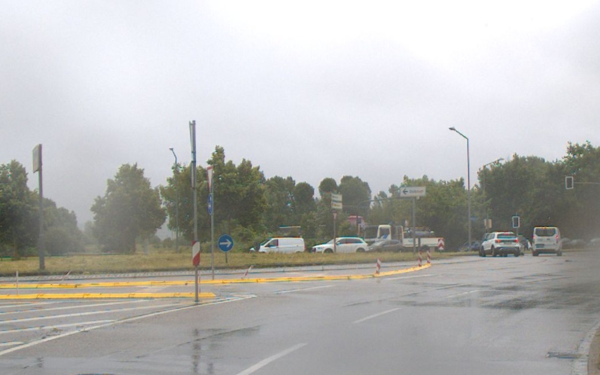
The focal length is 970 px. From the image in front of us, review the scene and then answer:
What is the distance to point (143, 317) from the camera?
17.1m

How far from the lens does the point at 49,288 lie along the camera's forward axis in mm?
25884

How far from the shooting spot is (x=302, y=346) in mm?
12799

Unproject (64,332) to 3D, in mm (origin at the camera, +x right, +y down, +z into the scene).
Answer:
(-3596, 2127, 14983)

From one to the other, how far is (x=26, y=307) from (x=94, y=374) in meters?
9.54

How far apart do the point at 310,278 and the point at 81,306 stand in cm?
1011

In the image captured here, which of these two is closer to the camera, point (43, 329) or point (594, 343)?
point (594, 343)

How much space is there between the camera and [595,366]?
1054cm

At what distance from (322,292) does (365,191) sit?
22.7 metres

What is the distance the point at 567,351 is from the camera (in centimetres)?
1246

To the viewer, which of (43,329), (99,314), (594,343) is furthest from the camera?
(99,314)

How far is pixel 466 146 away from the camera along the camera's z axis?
149 feet

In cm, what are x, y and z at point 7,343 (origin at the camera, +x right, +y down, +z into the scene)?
(-400, 204, 1343)

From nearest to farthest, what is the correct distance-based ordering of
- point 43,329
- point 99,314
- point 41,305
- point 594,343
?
1. point 594,343
2. point 43,329
3. point 99,314
4. point 41,305

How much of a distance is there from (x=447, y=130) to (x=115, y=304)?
2748 cm

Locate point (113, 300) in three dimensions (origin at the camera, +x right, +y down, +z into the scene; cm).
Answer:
(-407, 235, 2130)

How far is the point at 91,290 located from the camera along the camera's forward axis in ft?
80.7

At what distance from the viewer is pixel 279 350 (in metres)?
12.3

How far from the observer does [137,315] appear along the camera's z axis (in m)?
17.6

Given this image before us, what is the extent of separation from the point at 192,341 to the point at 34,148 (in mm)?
14691

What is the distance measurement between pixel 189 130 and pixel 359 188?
2533 centimetres

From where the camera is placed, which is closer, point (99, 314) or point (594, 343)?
point (594, 343)
